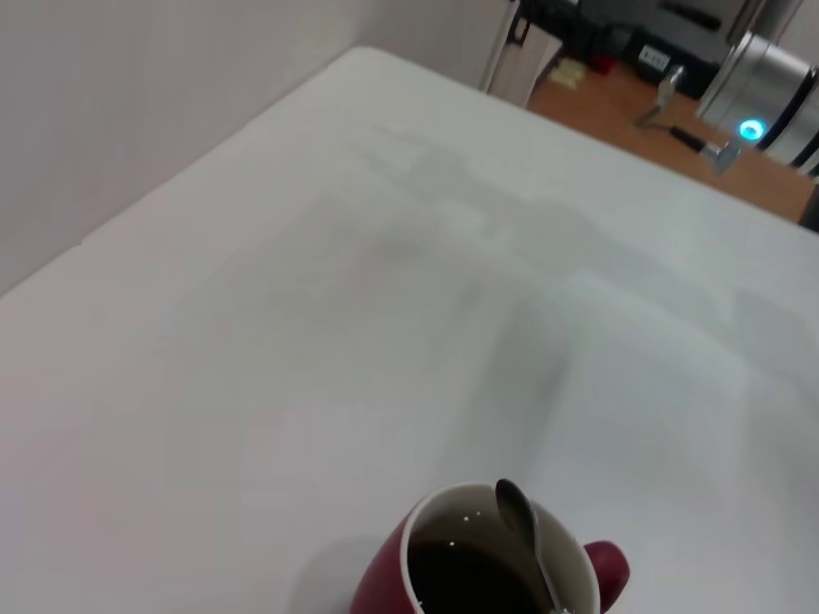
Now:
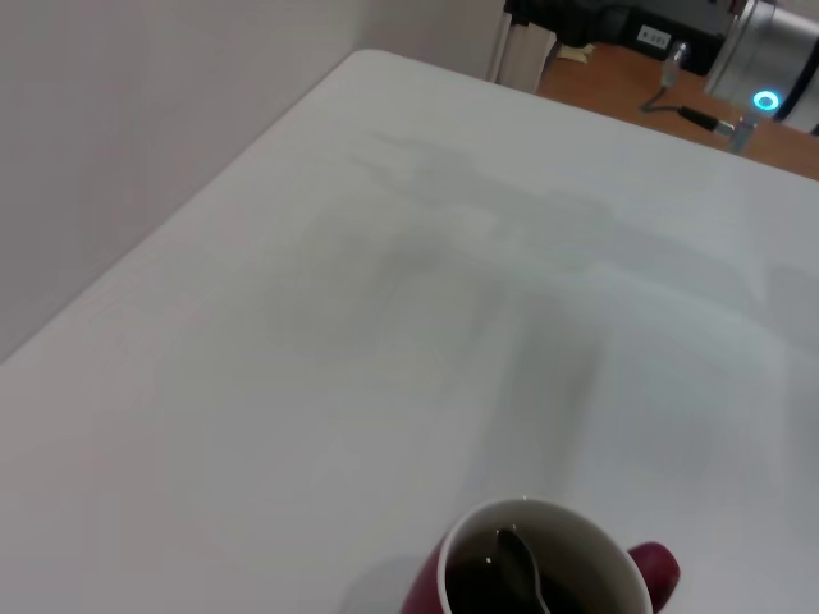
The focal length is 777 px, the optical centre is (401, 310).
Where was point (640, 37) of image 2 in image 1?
[641, 57]
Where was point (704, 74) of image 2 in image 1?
[697, 99]
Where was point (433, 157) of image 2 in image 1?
[425, 158]
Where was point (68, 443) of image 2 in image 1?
[46, 395]
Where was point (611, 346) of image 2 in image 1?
[581, 354]
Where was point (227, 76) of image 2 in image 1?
[233, 55]
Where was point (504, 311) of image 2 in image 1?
[482, 311]
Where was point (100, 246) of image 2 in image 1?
[93, 207]
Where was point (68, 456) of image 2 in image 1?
[46, 407]
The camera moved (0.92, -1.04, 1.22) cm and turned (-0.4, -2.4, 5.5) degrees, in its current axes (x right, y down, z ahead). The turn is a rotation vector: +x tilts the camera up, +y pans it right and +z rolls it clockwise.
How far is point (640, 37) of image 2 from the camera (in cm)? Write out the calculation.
Same point in image 1: (641, 57)
Lens distortion: small
Without the rotation = (641, 57) rotated by (0.4, 2.4, -5.5) degrees = (652, 24)
Parallax in y = 24 - 37 = -13 px
Pixels from centre = 24 - 310 = -286 px
Depth = (focal length * move down - pixels from centre * move ahead) / parallax = (777 * (-1.04) - (-286) * 1.22) / (-13) = (-808.08 - (-348.92)) / (-13) = -459.16 / (-13) = 35.3 cm
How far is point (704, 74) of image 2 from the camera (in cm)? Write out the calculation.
Same point in image 1: (697, 99)
Lens distortion: small
Without the rotation = (697, 99) rotated by (0.4, 2.4, -5.5) degrees = (713, 60)
Parallax in y = 60 - 74 = -14 px
Pixels from centre = 60 - 310 = -250 px
Depth = (focal length * move down - pixels from centre * move ahead) / parallax = (777 * (-1.04) - (-250) * 1.22) / (-14) = (-808.08 - (-305)) / (-14) = -503.08 / (-14) = 35.9 cm
